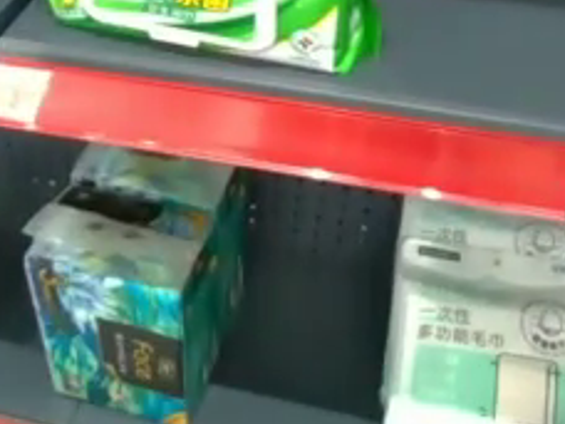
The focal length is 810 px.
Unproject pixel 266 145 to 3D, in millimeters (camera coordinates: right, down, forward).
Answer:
(-9, -34, 429)

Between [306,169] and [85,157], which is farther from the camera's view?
[85,157]

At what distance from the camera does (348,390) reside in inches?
29.70

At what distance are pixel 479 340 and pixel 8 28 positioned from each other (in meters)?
0.447

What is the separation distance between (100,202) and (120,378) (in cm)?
15.0

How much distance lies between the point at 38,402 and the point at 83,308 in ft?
0.459

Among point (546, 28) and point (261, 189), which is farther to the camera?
point (261, 189)

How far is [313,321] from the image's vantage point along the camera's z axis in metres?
0.794

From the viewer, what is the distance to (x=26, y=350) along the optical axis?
74.2 cm

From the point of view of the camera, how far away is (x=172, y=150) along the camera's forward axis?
17.17 inches

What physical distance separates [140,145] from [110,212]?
0.206 m

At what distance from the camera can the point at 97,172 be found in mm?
666

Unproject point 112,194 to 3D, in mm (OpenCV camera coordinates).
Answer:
(-136, -13, 647)

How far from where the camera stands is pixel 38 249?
600 millimetres

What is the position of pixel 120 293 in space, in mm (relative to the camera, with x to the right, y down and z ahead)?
(-121, 61, 598)

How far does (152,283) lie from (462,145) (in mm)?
265

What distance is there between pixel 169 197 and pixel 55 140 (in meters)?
0.183

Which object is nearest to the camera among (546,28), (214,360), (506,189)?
(506,189)

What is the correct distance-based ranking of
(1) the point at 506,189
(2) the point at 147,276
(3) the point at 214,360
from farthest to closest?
(3) the point at 214,360, (2) the point at 147,276, (1) the point at 506,189

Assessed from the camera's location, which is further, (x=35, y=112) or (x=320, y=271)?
(x=320, y=271)

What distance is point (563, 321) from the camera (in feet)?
2.293

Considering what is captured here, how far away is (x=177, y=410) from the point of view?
26.83 inches

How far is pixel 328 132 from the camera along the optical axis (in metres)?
0.423
